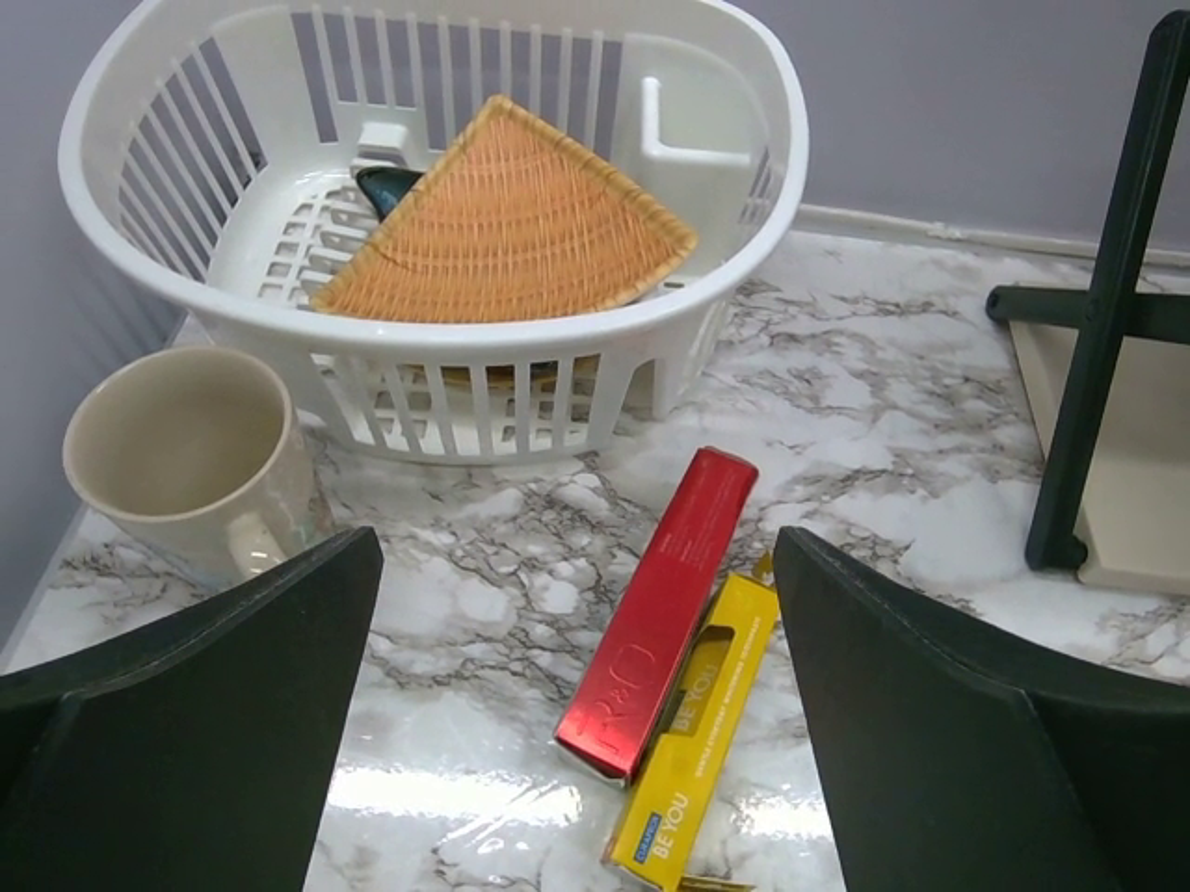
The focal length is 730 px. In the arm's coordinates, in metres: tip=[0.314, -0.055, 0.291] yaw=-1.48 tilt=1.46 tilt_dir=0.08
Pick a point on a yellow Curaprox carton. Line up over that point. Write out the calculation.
Yellow Curaprox carton: at (659, 826)
Where the gripper would land: (544, 784)
Gap right in the image ≈ 0.053 m
Gap up in the image ≈ -0.024 m
Image right, in the arm's axes = (cos(yaw), sin(yaw)) = (cos(-1.48), sin(-1.48)) = (0.091, -0.996)
Image up, in the arm's axes = (-sin(yaw), cos(yaw)) = (0.996, 0.091)
Move = gap right × image right + gap up × image up = 0.053 × (0.091, -0.996) + (-0.024) × (0.996, 0.091) = (-0.019, -0.055) m
Goal = tip + move = (0.314, -0.055) + (-0.019, -0.055) = (0.295, -0.110) m
Length of the move = √((-0.019)² + (-0.055)²) = 0.058 m
Lined up to begin with (within 0.02 m)? 0.058 ≥ 0.02, so no
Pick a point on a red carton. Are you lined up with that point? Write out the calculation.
Red carton: at (621, 695)
Where the gripper would land: (544, 784)
Gap right in the image ≈ 0.036 m
Gap up in the image ≈ 0.033 m
Image right, in the arm's axes = (cos(yaw), sin(yaw)) = (cos(-1.48), sin(-1.48)) = (0.091, -0.996)
Image up, in the arm's axes = (-sin(yaw), cos(yaw)) = (0.996, 0.091)
Move = gap right × image right + gap up × image up = 0.036 × (0.091, -0.996) + 0.033 × (0.996, 0.091) = (0.036, -0.033) m
Goal = tip + move = (0.314, -0.055) + (0.036, -0.033) = (0.350, -0.088) m
Length of the move = √(0.036² + (-0.033)²) = 0.049 m
Lined up (within 0.02 m)? 0.049 ≥ 0.02, so no
